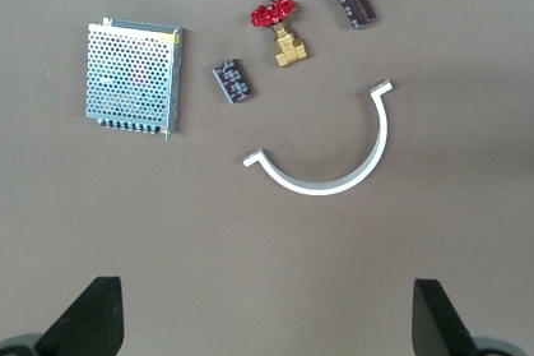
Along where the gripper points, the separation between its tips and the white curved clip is 434 mm.
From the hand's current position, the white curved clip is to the right.
